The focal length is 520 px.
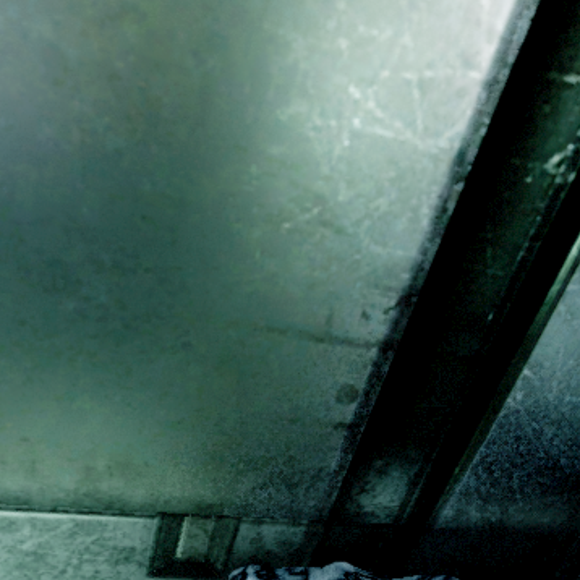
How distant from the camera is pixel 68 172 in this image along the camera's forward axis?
2.05ft

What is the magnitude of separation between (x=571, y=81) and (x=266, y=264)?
0.46 meters

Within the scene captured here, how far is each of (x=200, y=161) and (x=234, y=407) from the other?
1.26 ft

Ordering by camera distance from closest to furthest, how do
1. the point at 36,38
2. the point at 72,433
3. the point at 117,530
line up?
the point at 36,38
the point at 72,433
the point at 117,530

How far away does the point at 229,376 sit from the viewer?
2.58 feet

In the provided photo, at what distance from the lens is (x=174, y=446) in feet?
2.72

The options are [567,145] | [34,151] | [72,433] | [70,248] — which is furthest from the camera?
[72,433]

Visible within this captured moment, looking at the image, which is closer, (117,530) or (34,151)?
(34,151)

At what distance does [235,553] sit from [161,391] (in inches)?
15.8

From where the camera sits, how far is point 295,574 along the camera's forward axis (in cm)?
100

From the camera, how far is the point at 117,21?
57 centimetres

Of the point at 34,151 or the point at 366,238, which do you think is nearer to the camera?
the point at 34,151

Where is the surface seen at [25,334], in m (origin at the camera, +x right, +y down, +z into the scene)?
(-0.36, 0.06, 0.70)

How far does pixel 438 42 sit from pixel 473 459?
27.8 inches

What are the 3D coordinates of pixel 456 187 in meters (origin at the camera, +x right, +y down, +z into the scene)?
(0.23, -0.14, 0.71)

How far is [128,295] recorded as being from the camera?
70 centimetres

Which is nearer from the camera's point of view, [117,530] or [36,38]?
[36,38]

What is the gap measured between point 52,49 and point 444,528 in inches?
40.7

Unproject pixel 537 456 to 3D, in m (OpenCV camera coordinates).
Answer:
(0.47, 0.32, 0.97)

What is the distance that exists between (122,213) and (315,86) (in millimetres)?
282

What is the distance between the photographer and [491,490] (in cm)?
99

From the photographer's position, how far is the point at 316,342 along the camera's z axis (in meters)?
0.78

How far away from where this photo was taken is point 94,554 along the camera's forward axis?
906 mm
